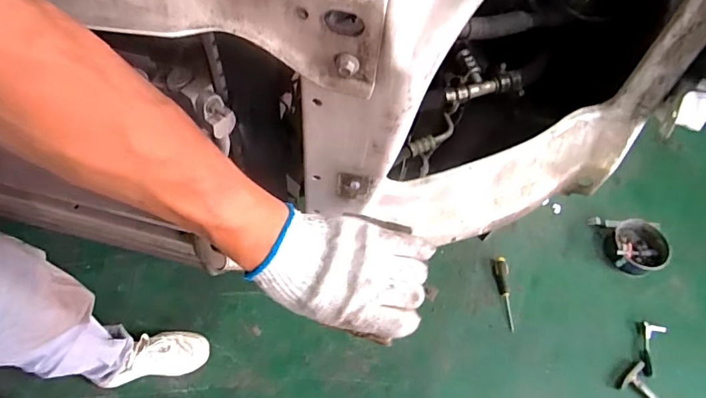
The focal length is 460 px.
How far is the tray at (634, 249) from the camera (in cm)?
134.5
